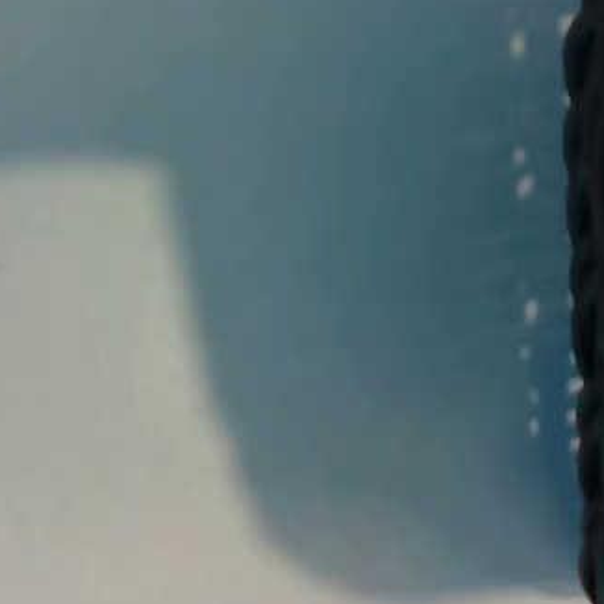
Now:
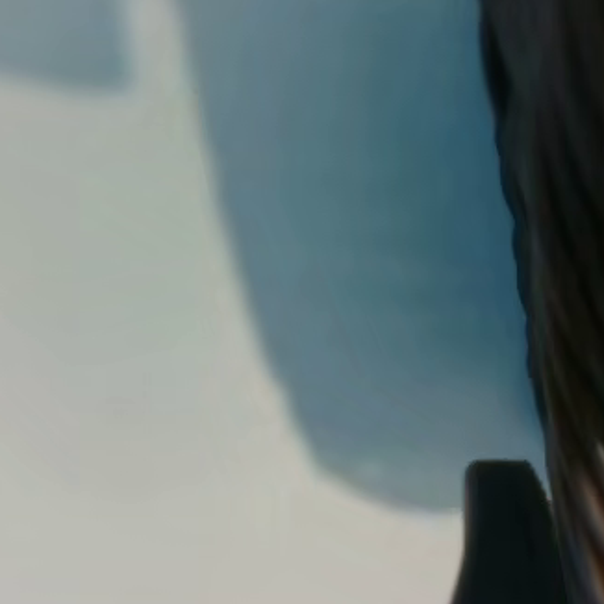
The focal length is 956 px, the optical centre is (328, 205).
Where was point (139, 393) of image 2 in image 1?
[71, 515]
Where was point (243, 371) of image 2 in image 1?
[197, 492]
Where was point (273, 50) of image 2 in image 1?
[272, 132]
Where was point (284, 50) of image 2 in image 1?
[285, 133]
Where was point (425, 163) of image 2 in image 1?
[434, 269]
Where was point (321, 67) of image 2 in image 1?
[327, 155]
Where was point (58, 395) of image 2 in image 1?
out of view
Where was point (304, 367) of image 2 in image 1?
[269, 488]
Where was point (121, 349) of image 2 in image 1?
[53, 465]
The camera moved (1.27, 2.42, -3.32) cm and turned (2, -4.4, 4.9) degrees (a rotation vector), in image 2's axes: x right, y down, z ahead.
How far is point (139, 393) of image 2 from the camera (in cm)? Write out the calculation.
Same point in image 1: (71, 515)
Lens distortion: small
Corrected for the turn = (71, 515) rotated by (-2, 4.4, -4.9) degrees = (174, 565)
Parallax in y = 565 − 393 = 172 px
Pixels from centre = 565 − 205 = 360 px
Depth = (focal length × move down − pixels from centre × move ahead) ÷ parallax = (956 × 2.42 − 360 × (-3.32)) ÷ 172 = (2313.52 − (-1195.2)) ÷ 172 = 3508.72 ÷ 172 = 20.4 cm
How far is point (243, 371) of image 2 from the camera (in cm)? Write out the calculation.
Same point in image 1: (197, 492)
Lens distortion: small
Corrected for the turn = (197, 492) rotated by (-2, 4.4, -4.9) degrees = (296, 534)
Parallax in y = 534 − 371 = 163 px
Pixels from centre = 534 − 205 = 329 px
Depth = (focal length × move down − pixels from centre × move ahead) ÷ parallax = (956 × 2.42 − 329 × (-3.32)) ÷ 163 = (2313.52 − (-1092.28)) ÷ 163 = 3405.8 ÷ 163 = 20.9 cm
